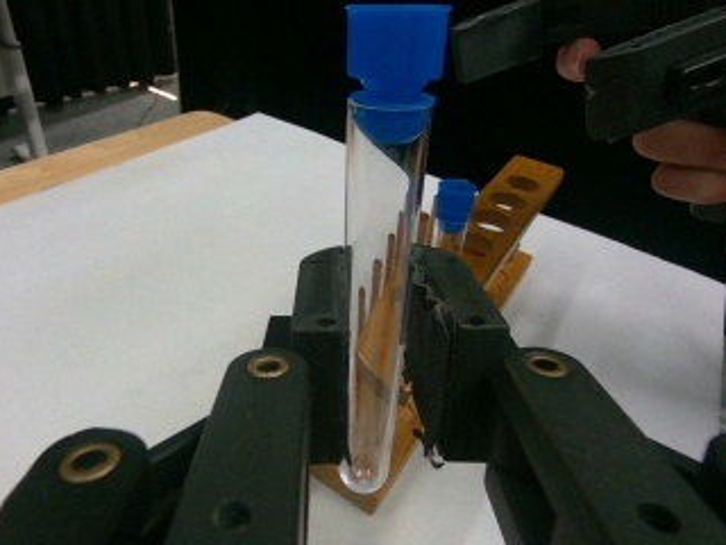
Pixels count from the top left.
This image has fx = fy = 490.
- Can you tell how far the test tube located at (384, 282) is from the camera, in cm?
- Close to 8.3 cm.
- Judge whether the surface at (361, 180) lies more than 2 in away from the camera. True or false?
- True
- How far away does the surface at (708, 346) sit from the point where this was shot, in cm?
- About 35.3 cm from the camera.
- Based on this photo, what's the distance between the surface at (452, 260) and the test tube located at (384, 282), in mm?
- Close to 23 mm.
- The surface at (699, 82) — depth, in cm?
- Depth: 13.5 cm.
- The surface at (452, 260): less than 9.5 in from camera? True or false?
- True
